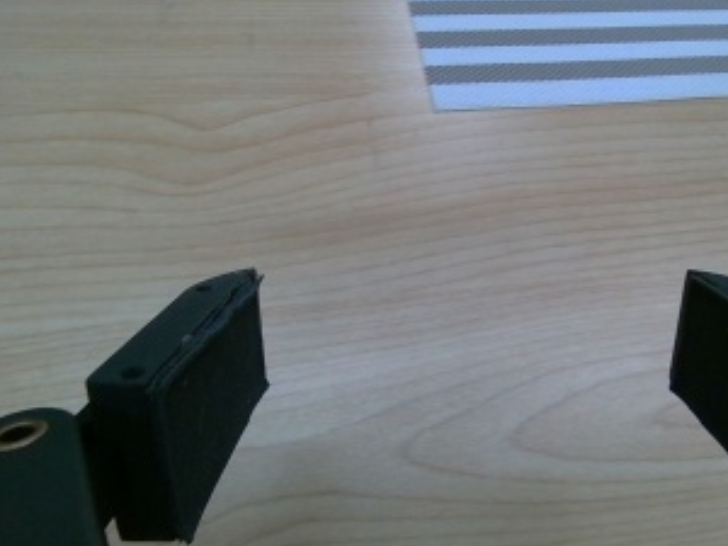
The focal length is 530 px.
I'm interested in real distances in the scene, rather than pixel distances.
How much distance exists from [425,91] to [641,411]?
134 millimetres

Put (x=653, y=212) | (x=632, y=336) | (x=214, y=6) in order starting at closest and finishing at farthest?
(x=632, y=336), (x=653, y=212), (x=214, y=6)

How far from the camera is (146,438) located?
6.7cm

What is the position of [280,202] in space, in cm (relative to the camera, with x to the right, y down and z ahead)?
(-2.6, -2.2, 17.1)

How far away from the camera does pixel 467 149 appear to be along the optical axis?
182mm

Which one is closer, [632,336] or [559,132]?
[632,336]

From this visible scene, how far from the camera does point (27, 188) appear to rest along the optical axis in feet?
0.573

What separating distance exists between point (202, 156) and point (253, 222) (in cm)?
3.3

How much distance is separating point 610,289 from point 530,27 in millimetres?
129

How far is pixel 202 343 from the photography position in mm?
77

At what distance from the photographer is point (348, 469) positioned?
0.129 meters

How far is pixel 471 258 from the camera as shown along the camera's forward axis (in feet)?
0.522

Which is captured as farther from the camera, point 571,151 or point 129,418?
point 571,151

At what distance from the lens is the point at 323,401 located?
0.138 metres

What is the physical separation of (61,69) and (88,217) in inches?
2.85

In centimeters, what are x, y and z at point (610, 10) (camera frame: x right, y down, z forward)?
(11.2, -11.9, 22.7)

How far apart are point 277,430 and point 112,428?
0.231ft

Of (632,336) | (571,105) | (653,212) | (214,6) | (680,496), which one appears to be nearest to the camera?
(680,496)

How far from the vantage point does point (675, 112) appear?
192 mm

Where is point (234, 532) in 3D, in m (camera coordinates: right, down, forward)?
(-0.029, 0.059, 0.123)

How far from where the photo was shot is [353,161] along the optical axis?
180 mm

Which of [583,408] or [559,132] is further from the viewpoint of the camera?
[559,132]
